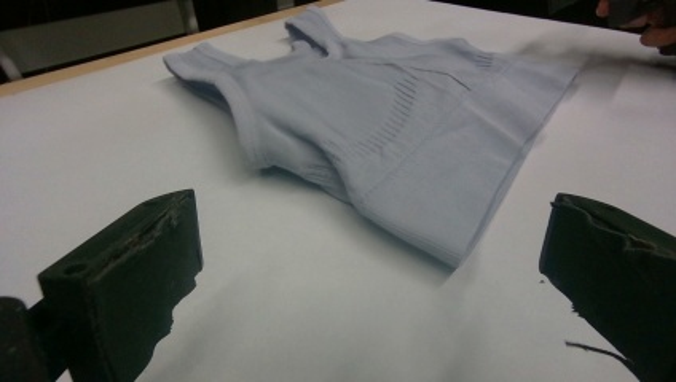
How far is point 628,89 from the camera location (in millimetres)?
337

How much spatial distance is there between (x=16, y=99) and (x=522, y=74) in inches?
18.85

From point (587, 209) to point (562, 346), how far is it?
99 millimetres

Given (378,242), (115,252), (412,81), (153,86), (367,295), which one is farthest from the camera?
(153,86)

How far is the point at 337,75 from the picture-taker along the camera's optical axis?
269 mm

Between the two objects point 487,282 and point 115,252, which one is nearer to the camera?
point 115,252

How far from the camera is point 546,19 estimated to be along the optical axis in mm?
521

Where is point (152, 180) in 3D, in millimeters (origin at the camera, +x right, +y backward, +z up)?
(-123, -228, 7)

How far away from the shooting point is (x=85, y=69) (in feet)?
1.343

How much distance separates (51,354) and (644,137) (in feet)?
1.202

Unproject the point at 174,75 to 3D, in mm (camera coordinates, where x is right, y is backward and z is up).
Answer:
(-158, -332, 112)

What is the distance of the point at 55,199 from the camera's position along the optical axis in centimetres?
21.4

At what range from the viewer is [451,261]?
6.59 inches

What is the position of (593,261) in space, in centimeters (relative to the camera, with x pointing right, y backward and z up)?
(5.5, -7.3, -1.5)

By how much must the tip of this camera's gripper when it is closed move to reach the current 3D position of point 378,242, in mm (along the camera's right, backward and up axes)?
(12, -74, -20)

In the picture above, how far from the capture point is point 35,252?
182 millimetres

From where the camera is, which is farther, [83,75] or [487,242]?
[83,75]

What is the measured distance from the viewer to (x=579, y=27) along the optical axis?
0.492 m

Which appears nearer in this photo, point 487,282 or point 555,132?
point 487,282

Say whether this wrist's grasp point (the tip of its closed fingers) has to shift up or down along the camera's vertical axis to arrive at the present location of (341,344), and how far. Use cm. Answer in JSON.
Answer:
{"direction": "down", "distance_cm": 5.7}

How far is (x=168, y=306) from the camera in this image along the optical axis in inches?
2.84

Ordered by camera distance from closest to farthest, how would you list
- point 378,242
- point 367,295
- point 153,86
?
point 367,295 < point 378,242 < point 153,86

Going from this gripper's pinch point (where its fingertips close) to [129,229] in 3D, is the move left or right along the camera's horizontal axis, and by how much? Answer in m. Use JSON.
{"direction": "left", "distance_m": 0.050}

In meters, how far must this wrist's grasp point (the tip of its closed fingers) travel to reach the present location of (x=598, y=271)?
0.062

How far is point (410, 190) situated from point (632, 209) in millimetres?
137

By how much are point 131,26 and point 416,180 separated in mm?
1885

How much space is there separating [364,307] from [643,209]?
0.612 feet
